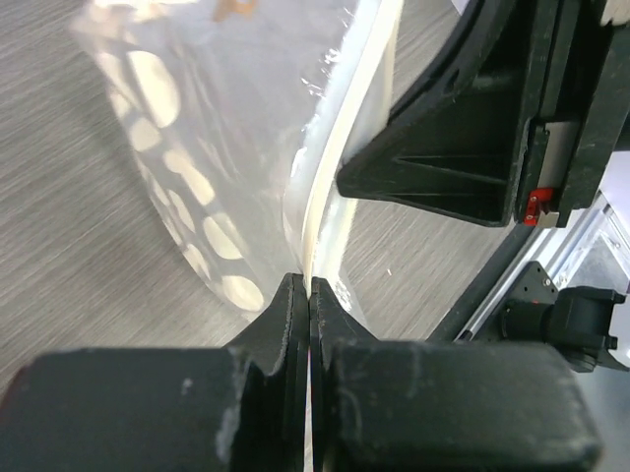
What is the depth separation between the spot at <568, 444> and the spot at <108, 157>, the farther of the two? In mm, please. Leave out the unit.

323

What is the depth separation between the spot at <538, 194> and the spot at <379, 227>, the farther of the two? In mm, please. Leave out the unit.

317

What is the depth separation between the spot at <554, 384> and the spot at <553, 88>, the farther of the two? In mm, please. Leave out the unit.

81

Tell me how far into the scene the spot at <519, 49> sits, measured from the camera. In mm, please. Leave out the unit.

114

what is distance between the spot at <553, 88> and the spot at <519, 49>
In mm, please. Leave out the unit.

16

